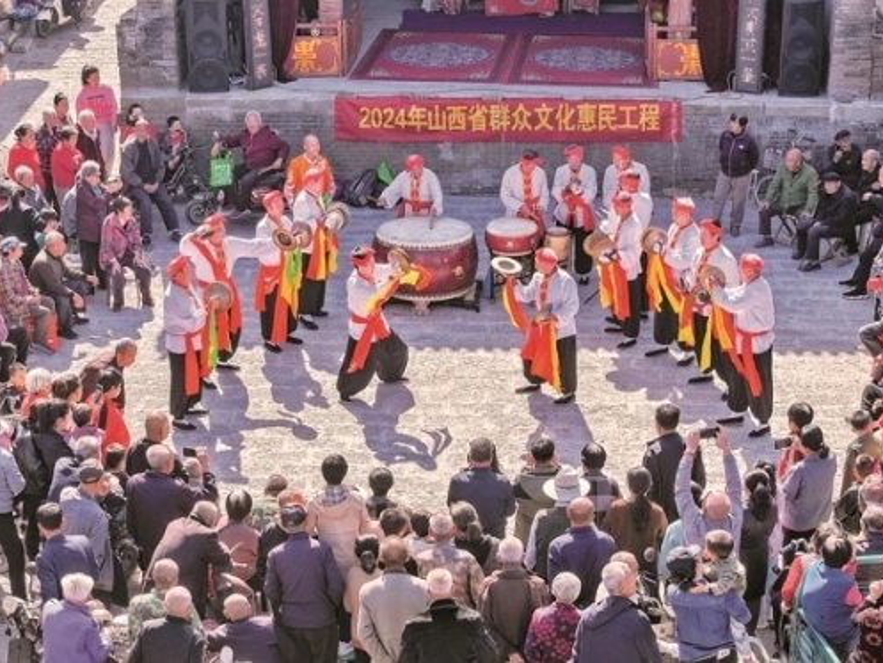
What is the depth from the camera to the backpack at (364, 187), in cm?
1985.9
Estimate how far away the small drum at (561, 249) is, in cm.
1706.2
